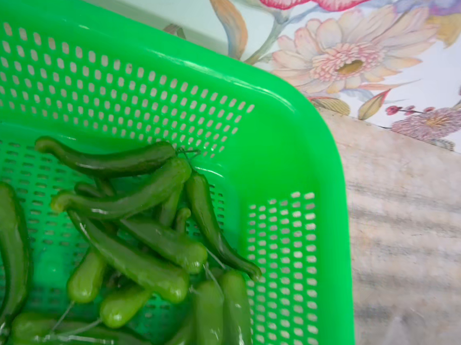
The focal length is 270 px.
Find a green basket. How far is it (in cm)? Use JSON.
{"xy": [331, 229], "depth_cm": 18.1}
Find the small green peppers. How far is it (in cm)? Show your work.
Position in the image: (134, 266)
Edge pixels: (88, 239), (188, 291)
Size in pixels = √((188 − 88)² + (291 − 239)²) = 113 px
Actual size ≈ 7.1 cm
Distance from the camera = focal length × actual size / size in pixels = 270 × 7.1 / 113 = 17.0 cm
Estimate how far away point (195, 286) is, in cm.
19.6
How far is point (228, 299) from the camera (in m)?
0.201
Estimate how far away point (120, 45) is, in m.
0.158
